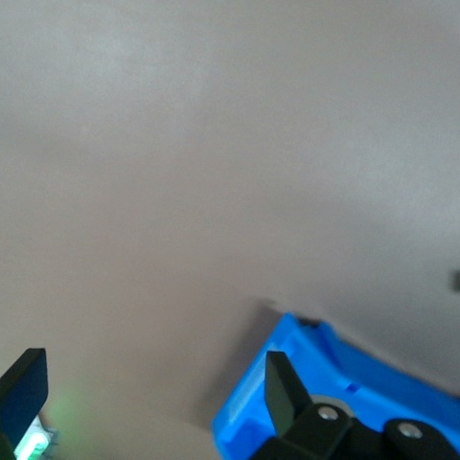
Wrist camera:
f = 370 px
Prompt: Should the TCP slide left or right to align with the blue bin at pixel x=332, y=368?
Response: Right.

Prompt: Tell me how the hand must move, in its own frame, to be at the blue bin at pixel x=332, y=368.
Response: 19.6 cm right, 12.7 cm down, 27.8 cm forward.

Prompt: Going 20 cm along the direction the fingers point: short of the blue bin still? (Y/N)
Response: Y.

